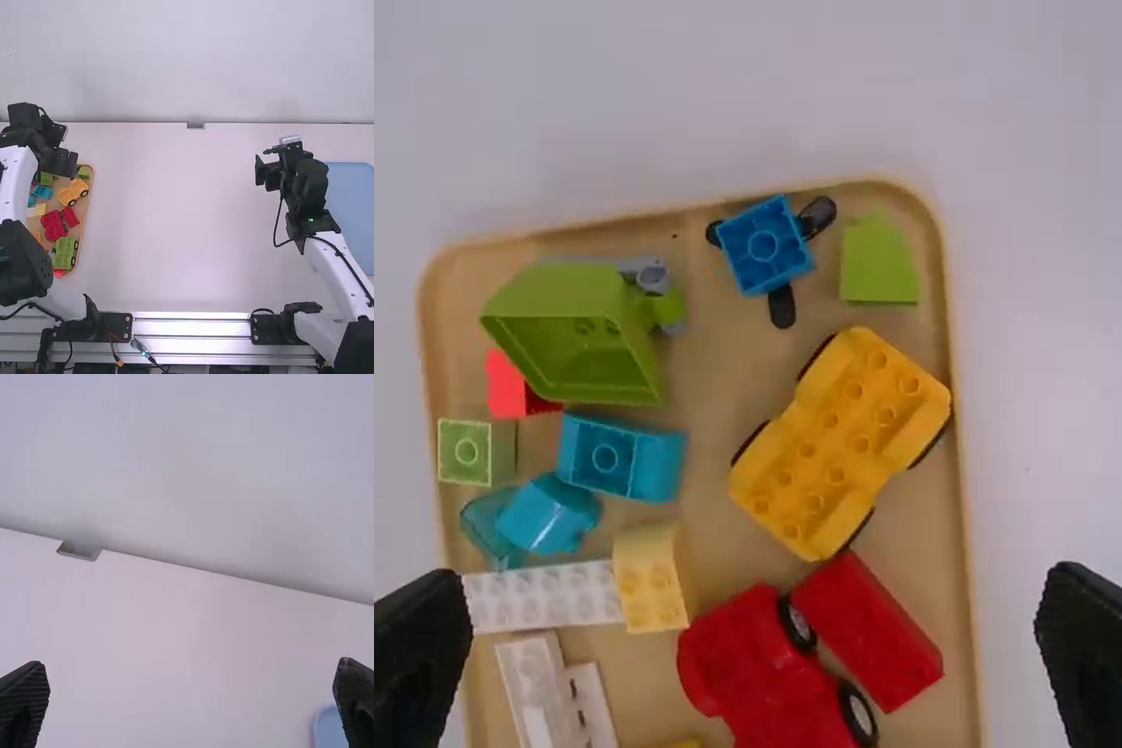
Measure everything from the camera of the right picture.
Can you tell whether the pale yellow block near (655,578) is broader than 1.7 centimeters? (yes/no)
Answer:
yes
Whats the length of the pale yellow block near (655,578)
(in centimeters) Just the number.
Answer:
5.0
